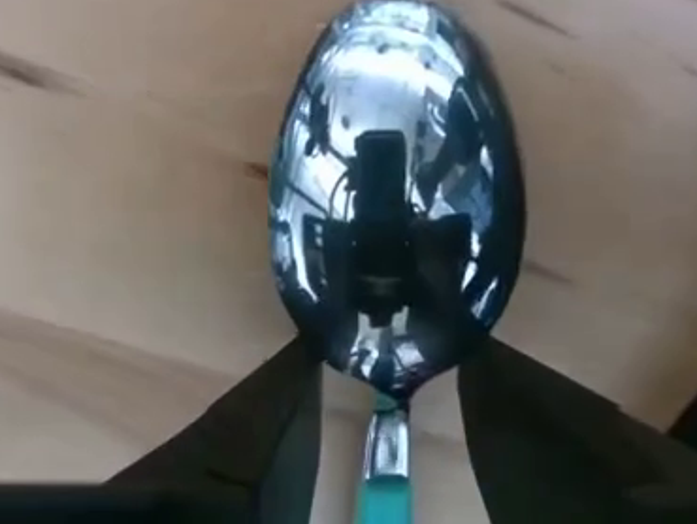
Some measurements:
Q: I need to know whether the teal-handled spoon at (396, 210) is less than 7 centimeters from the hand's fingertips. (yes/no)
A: Yes
